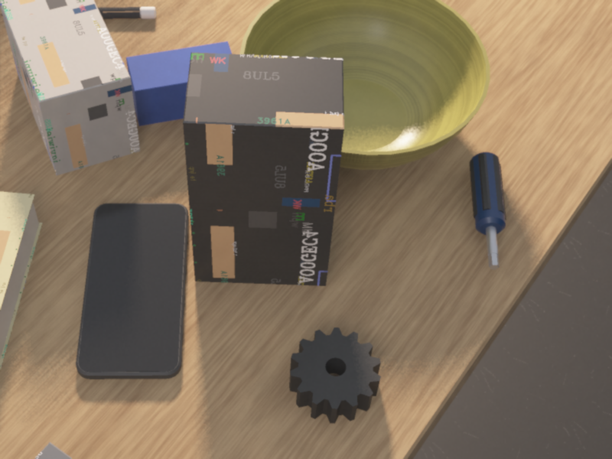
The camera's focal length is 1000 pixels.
* **more distant: the phone near (135, 292) or the bowl near (386, 69):** bowl
* **the gear near (329, 387) distance to camera (cm):** 64
* **spatial distance the bowl near (386, 69) to the gear near (329, 387) (cm):** 31
* **depth at the box near (262, 166) (cm):** 61
* **the spot at pixel (439, 11)/the spot at pixel (273, 222) closer to camera:** spot at pixel (273, 222)
* **the phone near (135, 292) to the box near (262, 166) dist (cm):** 15
* **point-to-point distance the spot at pixel (86, 262)–the spot at pixel (301, 283) (cm):** 15
* **the spot at pixel (216, 173) compared to the spot at pixel (46, 30), nearer:** spot at pixel (216, 173)
